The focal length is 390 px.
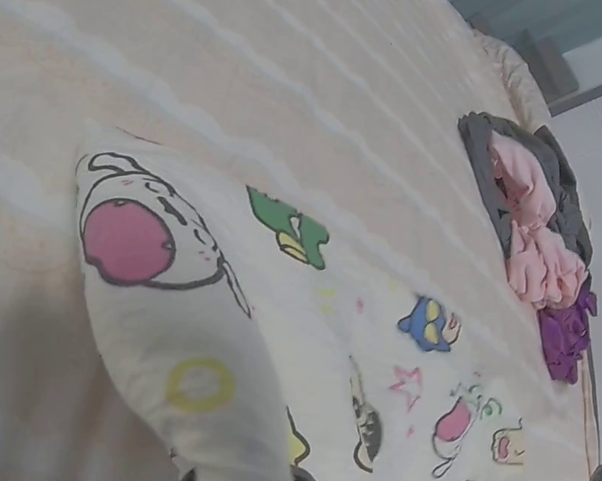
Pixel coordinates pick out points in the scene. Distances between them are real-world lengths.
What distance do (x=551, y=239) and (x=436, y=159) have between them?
0.258 metres

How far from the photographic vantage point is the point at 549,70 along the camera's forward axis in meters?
1.409

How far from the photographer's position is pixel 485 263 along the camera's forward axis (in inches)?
17.18

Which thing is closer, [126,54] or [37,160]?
[37,160]

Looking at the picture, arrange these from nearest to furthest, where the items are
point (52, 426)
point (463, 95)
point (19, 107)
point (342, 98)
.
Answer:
1. point (52, 426)
2. point (19, 107)
3. point (342, 98)
4. point (463, 95)

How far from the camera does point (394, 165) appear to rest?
0.324m

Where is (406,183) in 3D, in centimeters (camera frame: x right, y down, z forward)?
(9.1, -4.9, 33.1)

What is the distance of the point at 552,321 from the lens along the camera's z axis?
0.584 metres

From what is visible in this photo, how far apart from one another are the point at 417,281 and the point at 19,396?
268 millimetres

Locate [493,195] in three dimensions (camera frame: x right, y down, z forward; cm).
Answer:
(26.9, -6.4, 52.1)

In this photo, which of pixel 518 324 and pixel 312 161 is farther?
pixel 518 324

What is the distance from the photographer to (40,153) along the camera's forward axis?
0.387ft

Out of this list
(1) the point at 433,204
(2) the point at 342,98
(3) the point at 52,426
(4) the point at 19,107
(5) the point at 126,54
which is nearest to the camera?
(3) the point at 52,426

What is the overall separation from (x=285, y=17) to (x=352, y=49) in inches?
3.57

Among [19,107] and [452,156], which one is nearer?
[19,107]

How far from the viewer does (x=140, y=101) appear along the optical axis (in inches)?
6.22

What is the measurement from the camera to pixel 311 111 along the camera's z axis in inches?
10.03

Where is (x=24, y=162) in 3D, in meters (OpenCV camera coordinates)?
(-0.094, -0.029, 0.113)

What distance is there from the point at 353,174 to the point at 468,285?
0.626 ft

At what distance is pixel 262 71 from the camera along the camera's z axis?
0.759 ft

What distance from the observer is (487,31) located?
145.6cm

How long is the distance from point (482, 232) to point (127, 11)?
43.7 centimetres

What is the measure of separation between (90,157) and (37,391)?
8.4 centimetres
